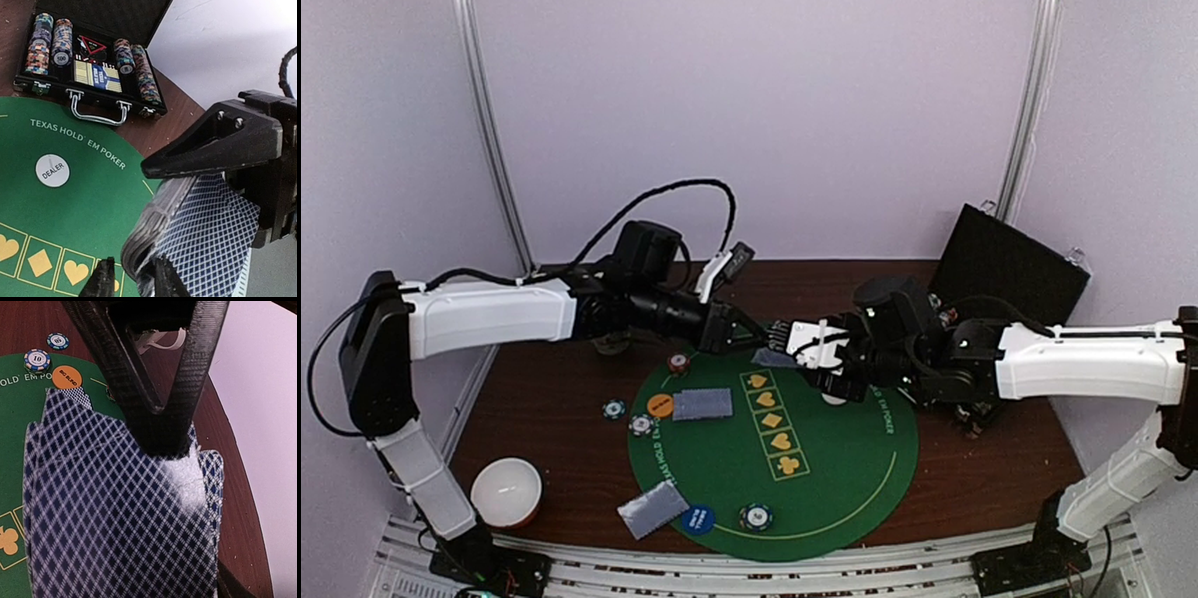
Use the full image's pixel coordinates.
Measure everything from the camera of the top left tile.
> Work out how far the deck located at (203, 235) is from the camera's viewpoint.
I'd say 11.7cm.
> depth of the spot at pixel (4, 83)
I'd say 31.9cm.
> Let me know the depth of the spot at pixel (55, 232).
Looks like 26.2cm.
> Distance from camera to the spot at pixel (247, 113): does it exceed 8.7cm? (yes/no)
yes
> How far does the camera sit from the spot at pixel (56, 177)?
Close to 29.6cm.
> How far away does the spot at pixel (29, 112) sit from the point where this was shot?
32.0cm.
> Need to know the nearer one: the spot at pixel (71, 133) or the spot at pixel (196, 251).
Should be the spot at pixel (196, 251).
